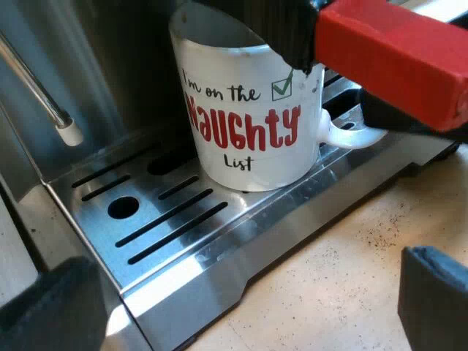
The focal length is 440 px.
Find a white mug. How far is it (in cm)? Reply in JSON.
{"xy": [260, 123], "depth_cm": 23.3}
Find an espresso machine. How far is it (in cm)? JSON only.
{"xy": [107, 188], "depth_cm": 28.7}
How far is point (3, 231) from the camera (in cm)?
27.3
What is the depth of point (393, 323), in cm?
26.0
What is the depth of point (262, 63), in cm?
20.7
